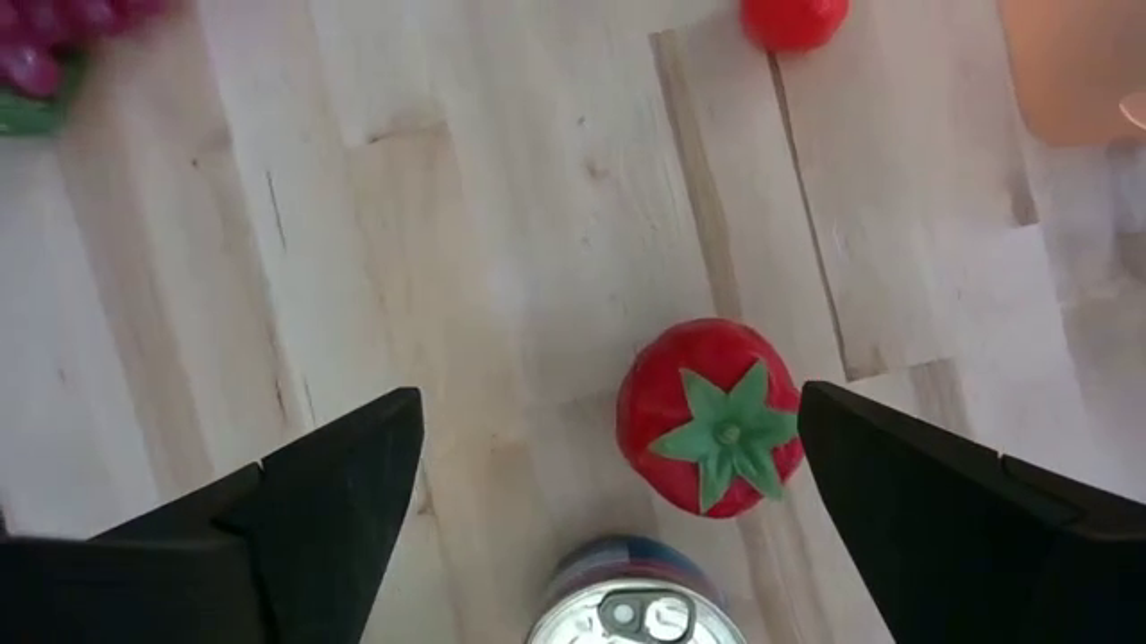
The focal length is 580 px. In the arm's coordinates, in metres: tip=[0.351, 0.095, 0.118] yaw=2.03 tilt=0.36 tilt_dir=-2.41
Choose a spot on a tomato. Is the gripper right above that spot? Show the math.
Tomato: pixel (715, 415)
Where the gripper would land: (627, 370)
Gap right in the picture: about 0.026 m
Gap up in the picture: about -0.012 m
Picture right, in the arm's axes = (cos(yaw), sin(yaw)) = (cos(2.03), sin(2.03)) = (-0.443, 0.896)
Picture up, in the arm's axes = (-sin(yaw), cos(yaw)) = (-0.896, -0.443)
Move = gap right * picture right + gap up * picture up = 0.026 * (-0.443, 0.896) + (-0.012) * (-0.896, -0.443) = (-0.001, 0.029) m
Target = tip + move = (0.351, 0.095) + (-0.001, 0.029) = (0.350, 0.124) m
Length of the move = sqrt((-0.001)^2 + 0.029^2) = 0.029 m
Lined up (within 0.02 m)? 0.029 >= 0.02, so no
